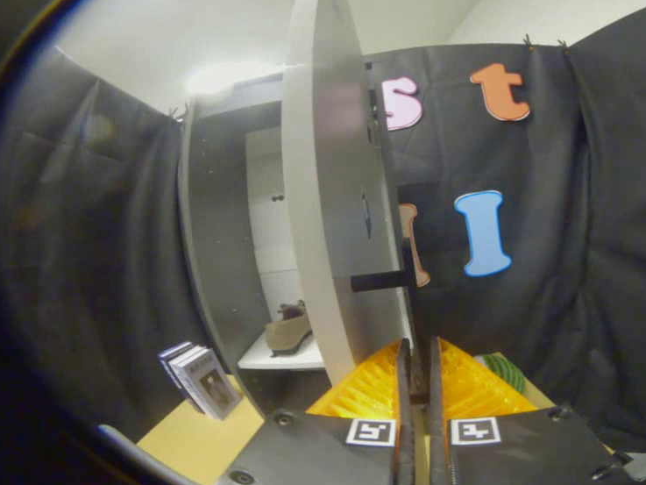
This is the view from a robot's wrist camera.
Compute the norm of the vector from pixel column 550, row 81 to pixel column 484, row 274. Report lengths in centimetres. Leave out the unit. 75.1
How far into the scene is pixel column 479, row 323, counting from the camera? Report lengths in centimetres. Leave out the unit. 77.8
What's the distance to pixel column 619, row 307 from the camera position? Report lengths in centimetres. Leave out the unit. 48.0
Is pixel column 270, row 336 more remote from the camera than pixel column 484, row 274? Yes or no? No.
Give me the depth of pixel column 562, row 206. Report lengths in centimetres. Leave out the unit. 59.9
How much distance separates the camera from pixel column 431, row 183? Report lengths in centimetres. Leave out the unit. 75.9
Camera-to-pixel column 550, row 81 range? Report lengths in centimetres. Leave out the unit. 53.6
If I drew a straight line from pixel column 479, row 323 to pixel column 562, row 206, how long would it be? Report lengths in centimetres. Leave out the unit. 49.5
